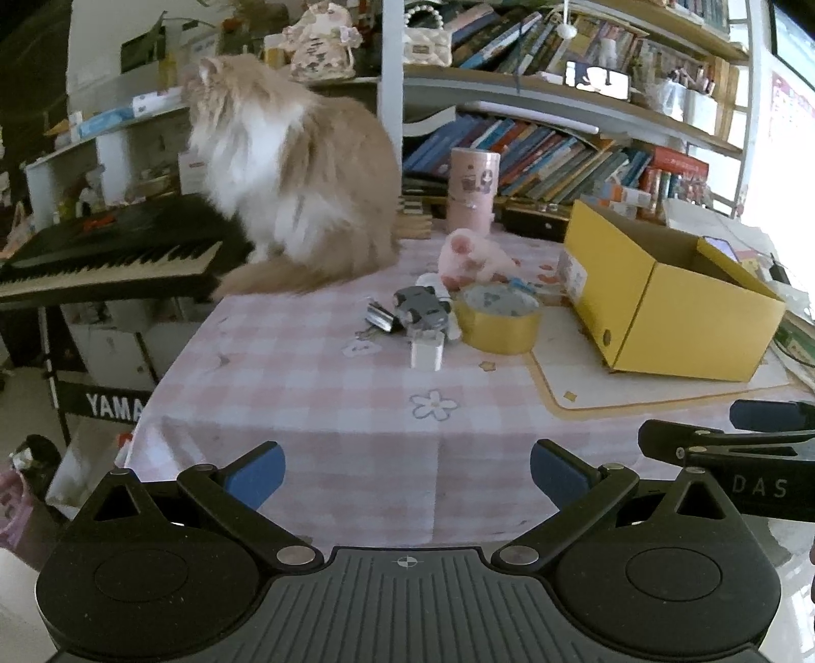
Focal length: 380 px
To fit around the grey toy car, the fingers should spread 49 millimeters.
In this photo, of the pink plush toy and the black keyboard, the one closer to the camera is the pink plush toy.
In terms of distance to the camera, between the grey toy car and the long-haired cat the larger belongs to the long-haired cat.
Relative to the camera, the cardboard box near x=660, y=300 sits at a depth of 291 millimeters.
